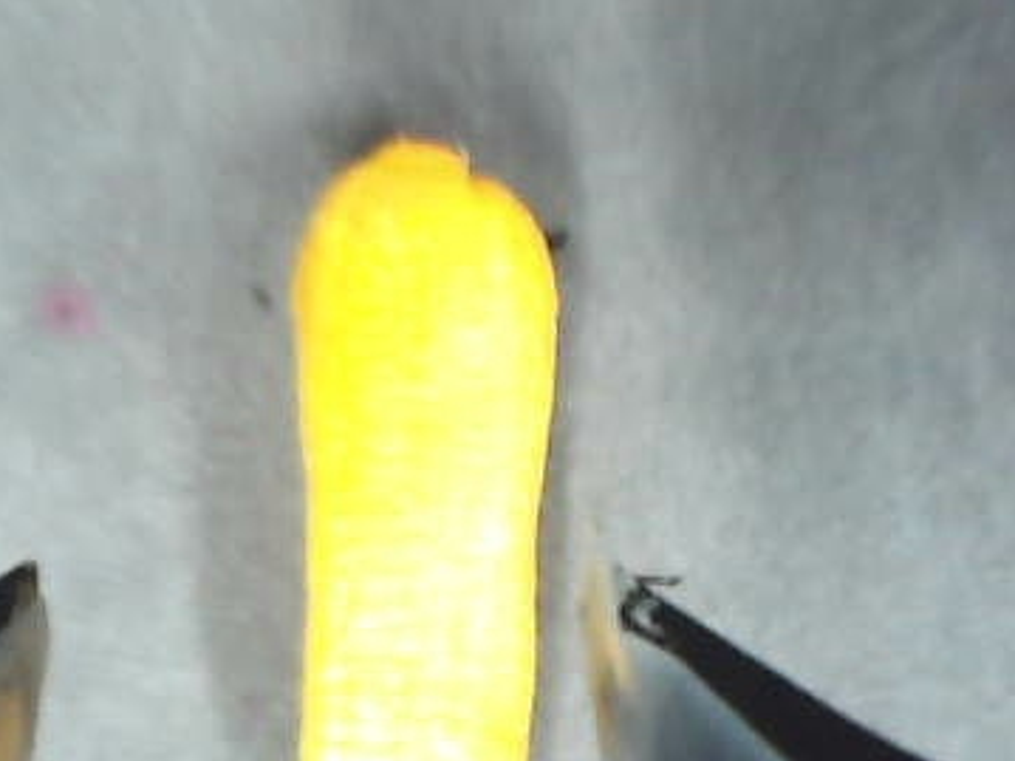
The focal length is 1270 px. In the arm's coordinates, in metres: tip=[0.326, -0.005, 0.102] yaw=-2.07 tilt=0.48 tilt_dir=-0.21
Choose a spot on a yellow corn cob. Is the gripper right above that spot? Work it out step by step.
Yellow corn cob: at (425, 272)
Going straight down, the gripper lands at: (376, 558)
Error right in the picture ≈ 0.007 m
Error up in the picture ≈ 0.043 m
Picture right, in the arm's axes = (cos(yaw), sin(yaw)) = (cos(-2.07), sin(-2.07)) = (-0.479, -0.878)
Picture up, in the arm's axes = (-sin(yaw), cos(yaw)) = (0.878, -0.479)
Move = error right × picture right + error up × picture up = 0.007 × (-0.479, -0.878) + 0.043 × (0.878, -0.479) = (0.034, -0.027) m
New position = tip + move = (0.326, -0.005) + (0.034, -0.027) = (0.360, -0.032) m
Distance to move = √(0.034² + (-0.027)²) = 0.043 m
Lined up (within 0.02 m)? 0.043 ≥ 0.02, so no
